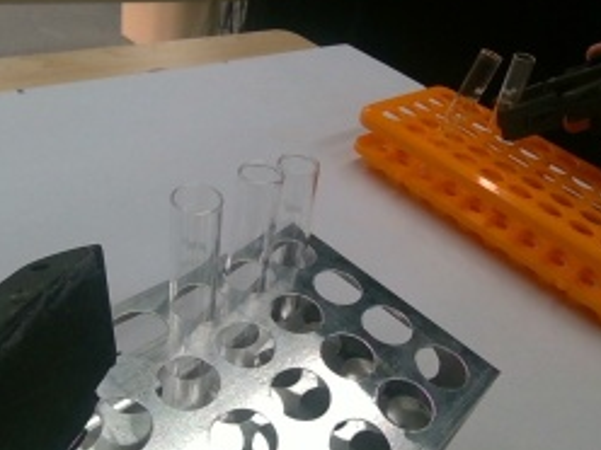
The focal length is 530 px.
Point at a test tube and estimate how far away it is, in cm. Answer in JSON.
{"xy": [299, 165], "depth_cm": 18.6}
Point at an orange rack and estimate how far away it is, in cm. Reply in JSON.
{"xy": [544, 206], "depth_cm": 34.8}
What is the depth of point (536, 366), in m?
0.298
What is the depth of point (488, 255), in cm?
37.2
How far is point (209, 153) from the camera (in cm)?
38.9
